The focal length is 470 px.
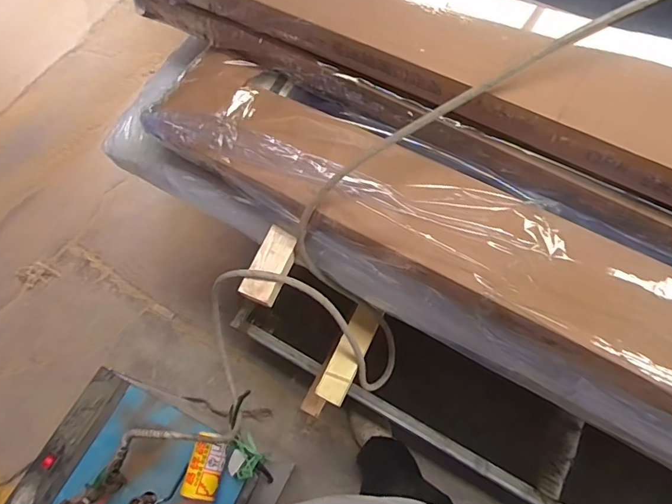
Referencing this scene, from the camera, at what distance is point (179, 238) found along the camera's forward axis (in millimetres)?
1750

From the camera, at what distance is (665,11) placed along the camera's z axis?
2.714ft

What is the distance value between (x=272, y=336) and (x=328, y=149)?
2.859ft

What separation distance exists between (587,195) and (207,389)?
136.5cm

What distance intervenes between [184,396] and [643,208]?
1434 mm

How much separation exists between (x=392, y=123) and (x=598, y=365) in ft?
1.641

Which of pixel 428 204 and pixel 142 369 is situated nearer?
pixel 428 204

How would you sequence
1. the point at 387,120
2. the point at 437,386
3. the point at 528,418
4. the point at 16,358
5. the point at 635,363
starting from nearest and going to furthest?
the point at 635,363 < the point at 387,120 < the point at 528,418 < the point at 437,386 < the point at 16,358

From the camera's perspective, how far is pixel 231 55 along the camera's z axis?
892 mm

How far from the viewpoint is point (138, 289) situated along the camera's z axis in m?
1.817

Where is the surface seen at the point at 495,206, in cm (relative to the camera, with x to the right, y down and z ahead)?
(23.2, -6.6, 67.2)

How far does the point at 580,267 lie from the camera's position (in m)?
0.634

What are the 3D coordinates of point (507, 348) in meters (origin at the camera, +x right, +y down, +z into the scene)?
(0.279, 0.157, 0.761)

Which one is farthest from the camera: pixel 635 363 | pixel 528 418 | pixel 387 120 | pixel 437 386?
pixel 437 386

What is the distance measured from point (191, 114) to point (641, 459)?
4.126 ft

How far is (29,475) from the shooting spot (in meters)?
0.947

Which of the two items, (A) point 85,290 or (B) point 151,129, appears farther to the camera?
(A) point 85,290

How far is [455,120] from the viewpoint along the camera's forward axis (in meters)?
0.703

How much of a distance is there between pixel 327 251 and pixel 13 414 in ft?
5.020

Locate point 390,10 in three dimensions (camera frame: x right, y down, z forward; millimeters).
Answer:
(82, -360, 688)

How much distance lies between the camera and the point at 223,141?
32.34 inches

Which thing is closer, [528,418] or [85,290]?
[528,418]

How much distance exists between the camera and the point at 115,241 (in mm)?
1912
